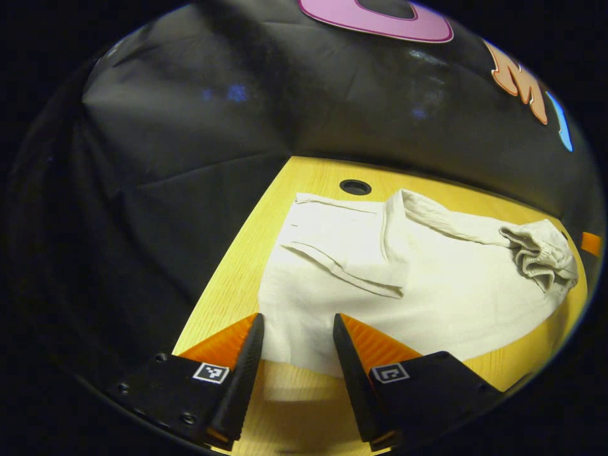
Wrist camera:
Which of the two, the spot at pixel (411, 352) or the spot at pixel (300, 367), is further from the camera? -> spot at pixel (300, 367)
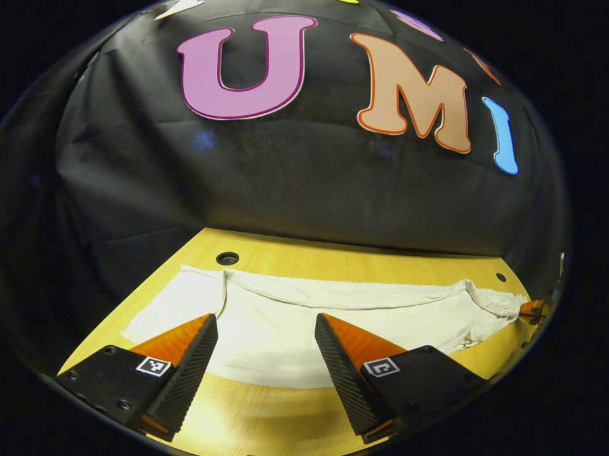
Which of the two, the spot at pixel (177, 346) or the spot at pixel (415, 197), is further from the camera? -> spot at pixel (415, 197)
